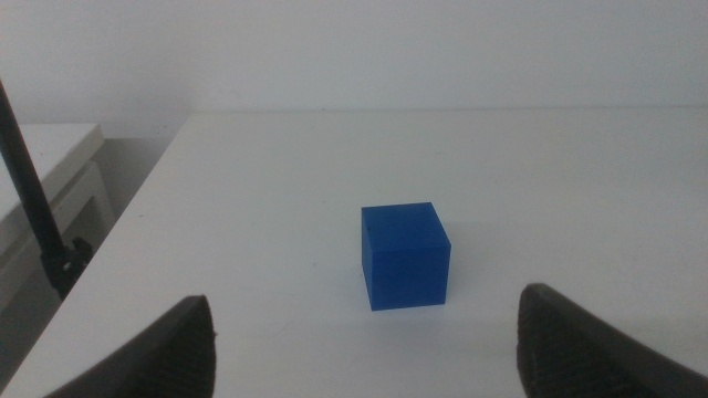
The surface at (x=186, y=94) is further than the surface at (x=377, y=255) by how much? 323 mm.
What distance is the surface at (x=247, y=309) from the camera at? Roughly 341 mm.
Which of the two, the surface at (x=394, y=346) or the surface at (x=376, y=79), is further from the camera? The surface at (x=376, y=79) is further away.
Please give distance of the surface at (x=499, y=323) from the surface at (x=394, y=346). Somewhere around 71 mm.
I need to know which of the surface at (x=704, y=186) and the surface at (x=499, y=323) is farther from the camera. I think the surface at (x=704, y=186).
